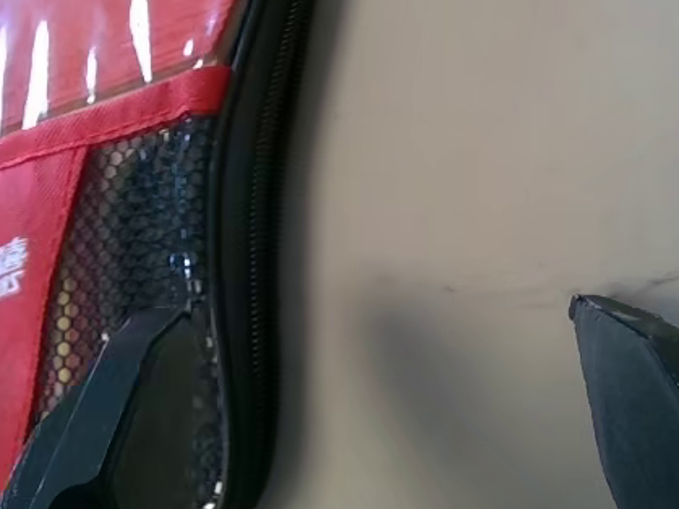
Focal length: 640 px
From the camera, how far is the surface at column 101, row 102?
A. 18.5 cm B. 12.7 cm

A

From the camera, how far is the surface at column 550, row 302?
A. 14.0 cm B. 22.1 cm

A

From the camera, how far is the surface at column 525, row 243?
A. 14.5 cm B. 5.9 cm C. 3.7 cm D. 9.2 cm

A

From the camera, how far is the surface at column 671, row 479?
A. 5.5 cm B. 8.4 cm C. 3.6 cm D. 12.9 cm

B

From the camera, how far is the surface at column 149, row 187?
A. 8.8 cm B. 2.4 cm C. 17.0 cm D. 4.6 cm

C

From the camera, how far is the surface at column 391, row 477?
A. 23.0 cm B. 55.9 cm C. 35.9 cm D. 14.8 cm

D

